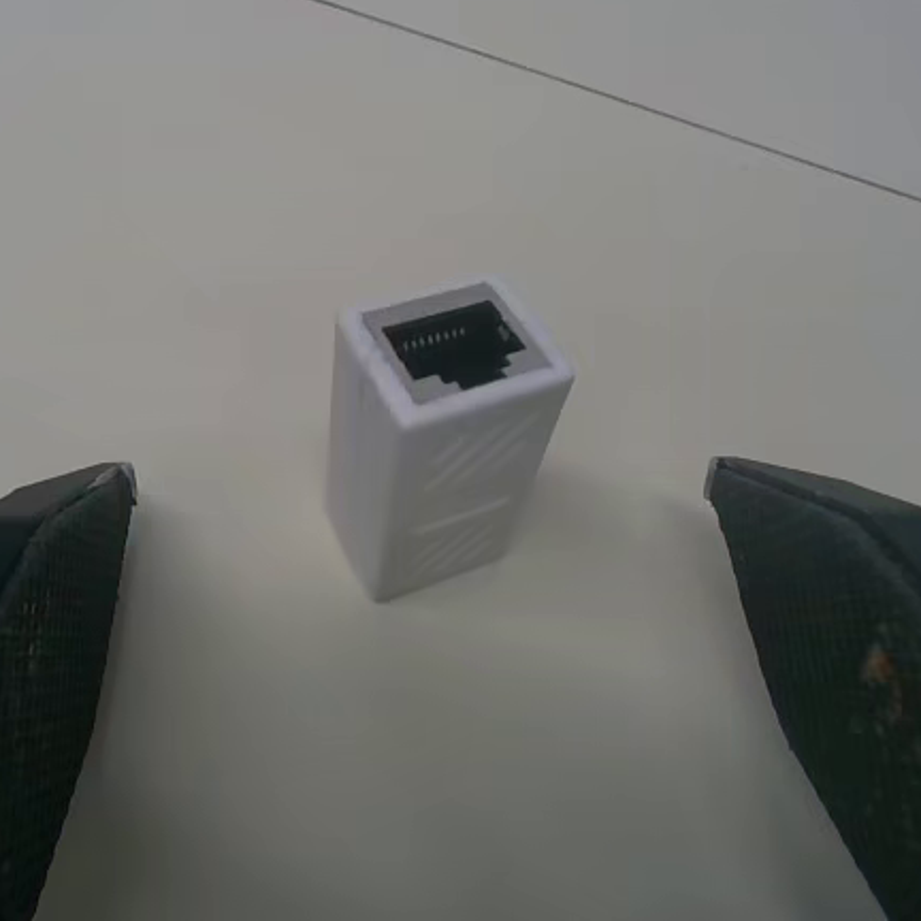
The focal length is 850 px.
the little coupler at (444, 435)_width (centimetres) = 2.5
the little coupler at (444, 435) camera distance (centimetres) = 8.5
